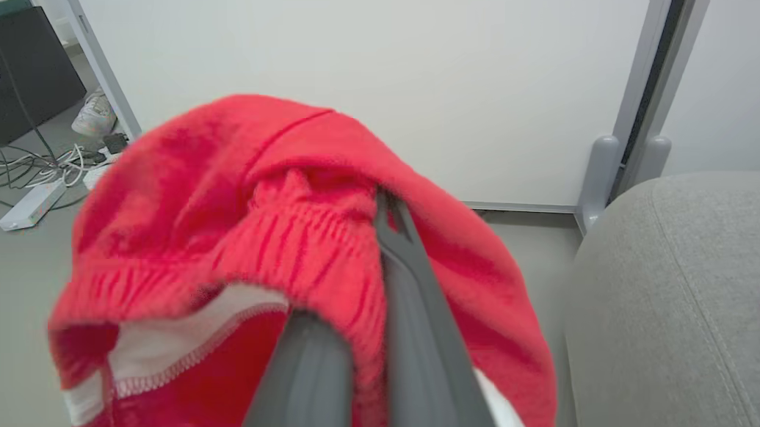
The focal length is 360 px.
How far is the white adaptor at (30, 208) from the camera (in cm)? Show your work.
Physical size ≈ 20.9 cm
Edge pixels: (9, 230), (60, 179)
Apparent size = √((60 − 9)² + (230 − 179)²) = 72 px
Distance from the camera = focal length × physical size / apparent size = 360 × 20.9 / 72 = 104.5 cm
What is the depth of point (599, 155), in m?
0.621
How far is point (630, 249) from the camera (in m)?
0.331
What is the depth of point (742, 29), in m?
0.468
